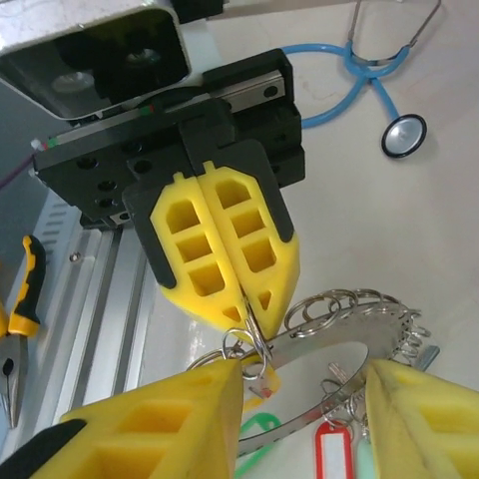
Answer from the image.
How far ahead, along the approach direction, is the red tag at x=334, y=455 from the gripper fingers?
Estimated 8.6 centimeters.
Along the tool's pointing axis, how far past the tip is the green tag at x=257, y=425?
Still 10.2 centimeters.
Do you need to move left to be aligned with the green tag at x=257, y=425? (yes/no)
yes
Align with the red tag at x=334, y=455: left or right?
For the red tag at x=334, y=455, it's right.
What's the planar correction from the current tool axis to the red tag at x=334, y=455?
Shift 2.0 centimeters right and 15.5 centimeters down.
